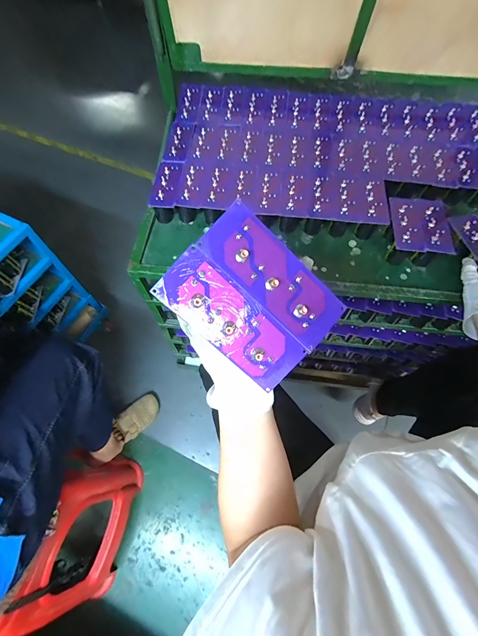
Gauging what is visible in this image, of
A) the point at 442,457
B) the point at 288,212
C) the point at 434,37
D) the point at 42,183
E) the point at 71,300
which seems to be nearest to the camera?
the point at 442,457

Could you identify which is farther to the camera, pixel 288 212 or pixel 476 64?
pixel 476 64

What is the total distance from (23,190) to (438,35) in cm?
181.0

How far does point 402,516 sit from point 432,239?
1.732 feet

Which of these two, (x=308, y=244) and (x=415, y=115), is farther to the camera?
(x=415, y=115)

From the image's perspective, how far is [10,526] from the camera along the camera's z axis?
483mm

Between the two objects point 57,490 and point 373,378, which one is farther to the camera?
point 373,378

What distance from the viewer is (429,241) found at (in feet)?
1.832

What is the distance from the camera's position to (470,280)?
20.50 inches

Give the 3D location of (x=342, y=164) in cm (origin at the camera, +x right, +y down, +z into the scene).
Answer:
(23.2, -34.4, 65.2)

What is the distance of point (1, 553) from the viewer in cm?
47.8

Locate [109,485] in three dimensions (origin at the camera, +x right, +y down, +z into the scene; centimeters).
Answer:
(-38.4, 49.8, 86.6)

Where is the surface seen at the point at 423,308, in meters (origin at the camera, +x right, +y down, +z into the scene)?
(0.379, -0.020, 0.600)

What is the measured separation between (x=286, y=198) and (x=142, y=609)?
1.221 meters

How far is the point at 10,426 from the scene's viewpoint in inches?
21.83

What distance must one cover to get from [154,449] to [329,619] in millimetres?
1012

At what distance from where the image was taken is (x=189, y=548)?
0.930 metres

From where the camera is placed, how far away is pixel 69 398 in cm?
65.7

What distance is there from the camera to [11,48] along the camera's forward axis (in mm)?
1896

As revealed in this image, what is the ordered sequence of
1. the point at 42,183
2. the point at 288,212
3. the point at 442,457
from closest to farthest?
1. the point at 442,457
2. the point at 288,212
3. the point at 42,183

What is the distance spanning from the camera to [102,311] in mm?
1210

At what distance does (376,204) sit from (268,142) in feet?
0.961

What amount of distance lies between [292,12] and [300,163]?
0.279 m
